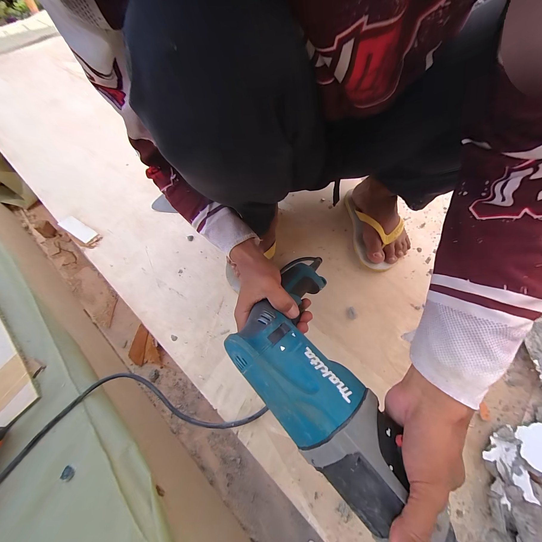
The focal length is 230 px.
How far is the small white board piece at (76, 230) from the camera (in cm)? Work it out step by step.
Edges: (62, 219), (95, 241)
Actual span ≈ 9.2 cm
Span in the image = sqrt((95 - 62)^2 + (241 - 219)^2) = 40 px
Depth = focal length * actual span / span in the image = 230 * 9.2 / 40 = 52.9 cm
